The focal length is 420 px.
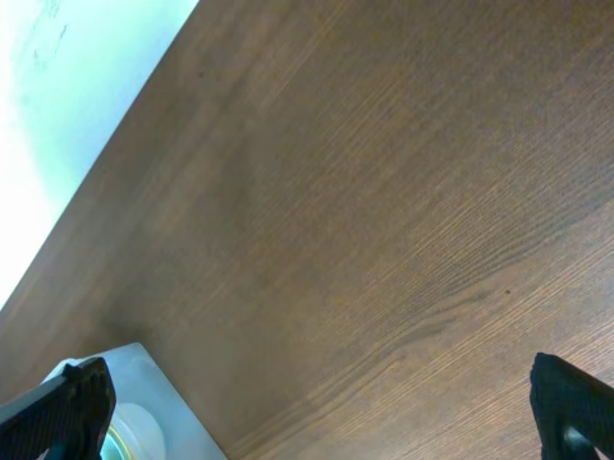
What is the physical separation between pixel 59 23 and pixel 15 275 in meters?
0.414

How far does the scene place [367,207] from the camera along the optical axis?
390 mm

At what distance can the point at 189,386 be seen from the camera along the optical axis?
501 millimetres

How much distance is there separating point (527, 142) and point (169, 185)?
377 millimetres

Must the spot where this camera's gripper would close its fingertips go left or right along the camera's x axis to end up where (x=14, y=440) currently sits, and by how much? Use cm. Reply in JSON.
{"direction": "left", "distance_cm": 4.8}

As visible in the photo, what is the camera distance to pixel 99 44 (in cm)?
41.9

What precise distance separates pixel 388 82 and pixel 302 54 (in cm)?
9.3

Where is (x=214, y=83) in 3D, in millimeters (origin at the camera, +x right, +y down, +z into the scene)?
(-101, -160, 454)

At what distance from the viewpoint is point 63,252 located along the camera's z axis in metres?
0.582

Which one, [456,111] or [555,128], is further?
[456,111]

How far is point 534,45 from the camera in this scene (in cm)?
32.2

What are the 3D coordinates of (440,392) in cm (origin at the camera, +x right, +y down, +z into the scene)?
(12.2, 14.8, 37.4)

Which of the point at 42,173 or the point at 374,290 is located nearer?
the point at 374,290

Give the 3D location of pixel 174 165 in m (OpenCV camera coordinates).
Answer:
(-0.154, -0.075, 0.485)

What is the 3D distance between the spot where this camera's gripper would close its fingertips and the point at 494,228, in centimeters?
29.7

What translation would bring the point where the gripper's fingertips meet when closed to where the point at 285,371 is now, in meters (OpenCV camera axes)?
(-0.023, 0.116, 0.347)

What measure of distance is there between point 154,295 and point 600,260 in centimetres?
46.4

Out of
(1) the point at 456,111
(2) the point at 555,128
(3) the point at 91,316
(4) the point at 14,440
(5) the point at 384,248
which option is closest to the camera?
(4) the point at 14,440

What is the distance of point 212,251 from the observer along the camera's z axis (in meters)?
0.471

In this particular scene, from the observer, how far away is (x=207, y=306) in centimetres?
48.0

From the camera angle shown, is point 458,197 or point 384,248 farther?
point 384,248

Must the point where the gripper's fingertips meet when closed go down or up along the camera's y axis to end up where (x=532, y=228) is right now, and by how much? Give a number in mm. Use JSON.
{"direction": "up", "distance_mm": 36}

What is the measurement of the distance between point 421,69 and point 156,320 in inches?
16.24

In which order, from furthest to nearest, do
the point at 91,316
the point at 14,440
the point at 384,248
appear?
the point at 91,316
the point at 384,248
the point at 14,440

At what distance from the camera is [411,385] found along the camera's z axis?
0.385 metres

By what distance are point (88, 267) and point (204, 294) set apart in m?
0.195

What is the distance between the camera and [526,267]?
1.105ft
